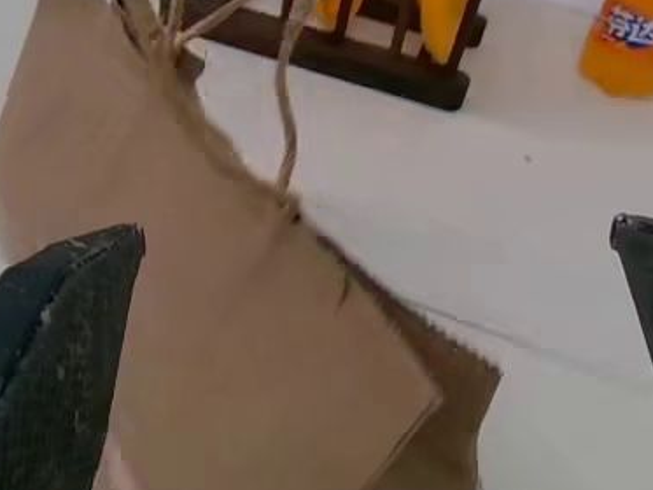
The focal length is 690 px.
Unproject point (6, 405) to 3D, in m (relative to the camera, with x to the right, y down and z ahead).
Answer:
(-0.029, 0.014, 0.062)

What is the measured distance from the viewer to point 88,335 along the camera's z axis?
8.3 centimetres

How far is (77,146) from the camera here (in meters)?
0.235

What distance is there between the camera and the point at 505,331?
1.004 ft

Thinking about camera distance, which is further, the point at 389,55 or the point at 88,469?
the point at 389,55

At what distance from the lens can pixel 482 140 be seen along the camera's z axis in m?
0.417

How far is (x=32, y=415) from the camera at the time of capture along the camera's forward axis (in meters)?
0.067

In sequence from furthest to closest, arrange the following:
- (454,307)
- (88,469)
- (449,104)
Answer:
(449,104) → (454,307) → (88,469)

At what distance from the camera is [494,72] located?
1.582ft

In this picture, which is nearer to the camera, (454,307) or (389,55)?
(454,307)

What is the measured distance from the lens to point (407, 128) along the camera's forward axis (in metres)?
0.411

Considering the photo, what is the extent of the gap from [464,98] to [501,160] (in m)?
0.065

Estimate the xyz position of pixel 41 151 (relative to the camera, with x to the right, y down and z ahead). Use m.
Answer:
(-0.106, -0.035, 0.252)

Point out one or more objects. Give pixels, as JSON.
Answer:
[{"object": "bag", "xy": [231, 357]}]

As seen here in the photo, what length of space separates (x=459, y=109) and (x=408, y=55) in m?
0.049

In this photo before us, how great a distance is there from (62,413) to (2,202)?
22.9 cm

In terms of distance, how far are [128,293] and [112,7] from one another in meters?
0.149

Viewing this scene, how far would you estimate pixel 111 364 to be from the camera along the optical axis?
9.2 cm
